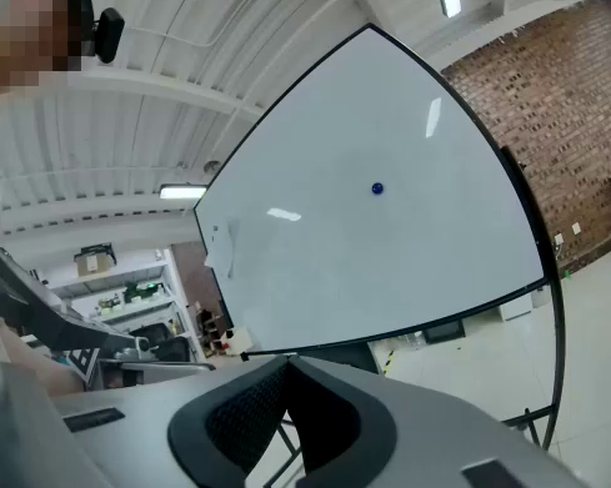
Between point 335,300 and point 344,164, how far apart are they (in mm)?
450

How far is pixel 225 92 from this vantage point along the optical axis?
1598mm

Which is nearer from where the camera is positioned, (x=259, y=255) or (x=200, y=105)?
(x=259, y=255)

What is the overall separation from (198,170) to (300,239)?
8.278ft

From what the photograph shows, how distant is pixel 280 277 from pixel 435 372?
160.7cm

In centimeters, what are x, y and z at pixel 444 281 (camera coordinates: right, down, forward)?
(38.2, 9.6, 45.4)

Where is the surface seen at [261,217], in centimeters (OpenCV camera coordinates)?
(-18.3, -11.2, 78.1)

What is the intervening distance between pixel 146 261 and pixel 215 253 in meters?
2.427

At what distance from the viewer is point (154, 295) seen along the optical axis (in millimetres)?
1844

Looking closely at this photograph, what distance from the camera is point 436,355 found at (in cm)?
142.2

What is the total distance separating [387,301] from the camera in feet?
1.756

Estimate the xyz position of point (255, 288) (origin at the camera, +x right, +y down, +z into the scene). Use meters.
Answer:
(-0.229, 0.206, 0.830)

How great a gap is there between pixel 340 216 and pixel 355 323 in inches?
14.07

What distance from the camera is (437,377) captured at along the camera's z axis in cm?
116.2

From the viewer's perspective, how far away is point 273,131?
72.7 centimetres

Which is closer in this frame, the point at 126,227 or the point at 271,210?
the point at 271,210

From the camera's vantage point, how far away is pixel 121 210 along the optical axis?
2.034m

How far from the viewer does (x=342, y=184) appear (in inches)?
23.28

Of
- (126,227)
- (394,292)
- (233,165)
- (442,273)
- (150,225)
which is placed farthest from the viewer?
(150,225)

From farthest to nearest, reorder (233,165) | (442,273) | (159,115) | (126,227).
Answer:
(126,227) → (159,115) → (233,165) → (442,273)

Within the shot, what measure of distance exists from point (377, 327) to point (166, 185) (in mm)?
2400

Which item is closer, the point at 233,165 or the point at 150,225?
the point at 233,165

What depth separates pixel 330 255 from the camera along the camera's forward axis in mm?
628
